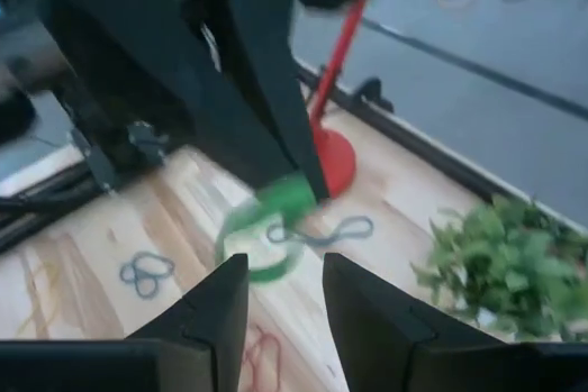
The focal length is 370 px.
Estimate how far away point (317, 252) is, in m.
0.49
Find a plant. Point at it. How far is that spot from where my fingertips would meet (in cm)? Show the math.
Where the fingertips would meet: at (288, 266), depth ≈ 10.9 cm
Plant: at (516, 265), depth ≈ 28.4 cm
Ahead = object depth - fingertip depth = 28.4 - 10.9 = 17.5 cm
Right of the fingertips ≈ 19.7 cm
Down from the fingertips ≈ 3.0 cm
Total distance = √(ahead² + right² + down²) = √(17.5² + 19.7² + 3.0²) = 26.5 cm
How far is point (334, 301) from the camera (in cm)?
9.5
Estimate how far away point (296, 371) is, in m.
0.41
